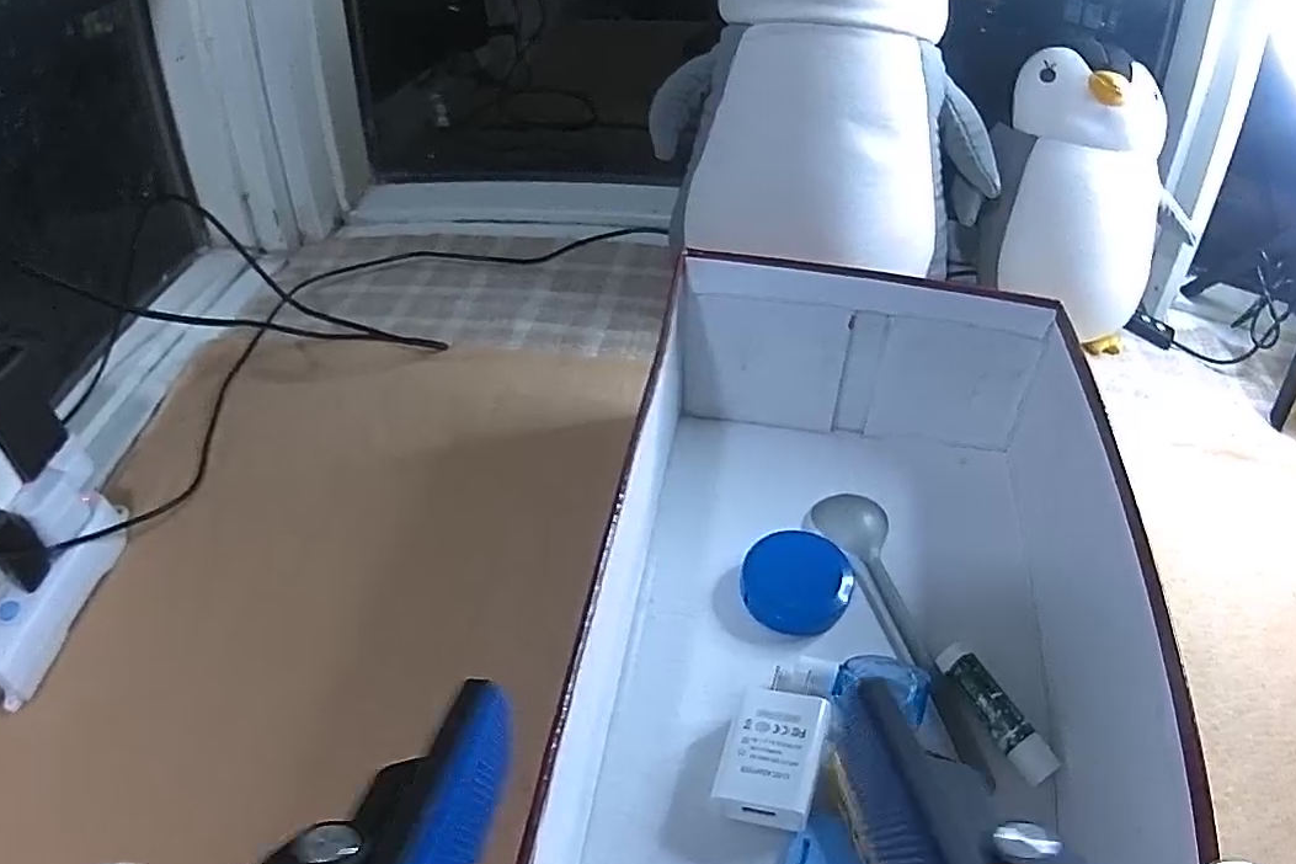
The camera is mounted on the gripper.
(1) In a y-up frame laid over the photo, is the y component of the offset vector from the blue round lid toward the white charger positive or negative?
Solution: negative
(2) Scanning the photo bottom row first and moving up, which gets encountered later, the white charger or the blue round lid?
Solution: the blue round lid
